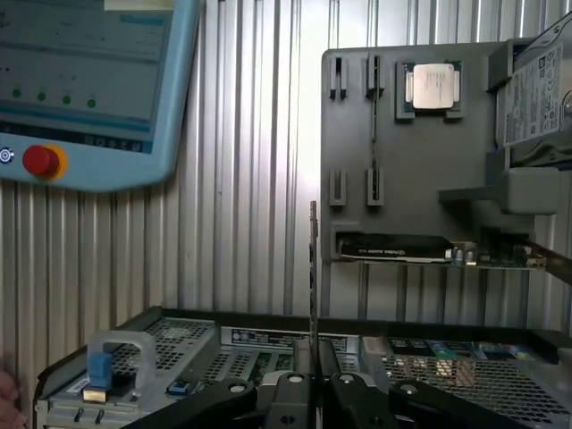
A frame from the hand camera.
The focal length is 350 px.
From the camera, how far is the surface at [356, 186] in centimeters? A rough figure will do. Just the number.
36
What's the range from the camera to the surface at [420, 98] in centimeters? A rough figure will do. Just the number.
34
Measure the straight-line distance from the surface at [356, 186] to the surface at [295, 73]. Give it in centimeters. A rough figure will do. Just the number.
13
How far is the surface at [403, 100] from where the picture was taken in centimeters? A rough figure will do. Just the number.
34
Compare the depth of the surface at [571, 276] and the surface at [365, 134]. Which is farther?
surface at [365, 134]
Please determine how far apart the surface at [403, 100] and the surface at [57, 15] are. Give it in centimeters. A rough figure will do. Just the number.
36
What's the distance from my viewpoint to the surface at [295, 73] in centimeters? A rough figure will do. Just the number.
37
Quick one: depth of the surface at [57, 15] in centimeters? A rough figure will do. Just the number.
36
